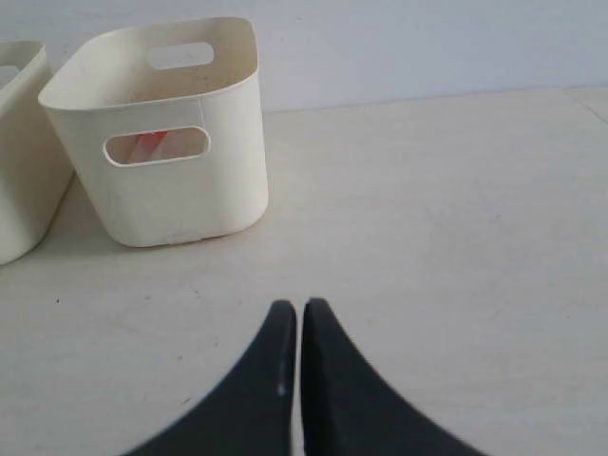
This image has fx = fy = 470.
farther target (the surface at 460,331, the surface at 370,415) = surface at 460,331
the surface at 448,191 depth estimate (cm) = 47
the surface at 312,68 distance from viewpoint (cm) = 63
the surface at 518,324 depth value (cm) = 33
the surface at 533,267 range from camera (cm) = 37
the surface at 380,283 observed depth (cm) = 37
spatial distance the surface at 460,331 to the surface at 380,283 (cm) = 7
